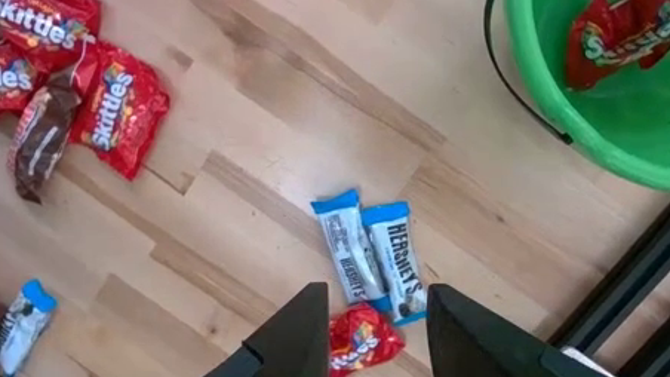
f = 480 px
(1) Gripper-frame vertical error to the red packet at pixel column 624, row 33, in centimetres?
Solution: It's 6.5 cm up in the gripper's frame.
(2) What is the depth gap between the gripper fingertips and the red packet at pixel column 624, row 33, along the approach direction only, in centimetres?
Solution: 21.5 cm ahead.
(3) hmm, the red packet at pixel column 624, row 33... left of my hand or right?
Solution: Right, as far as I can tell.
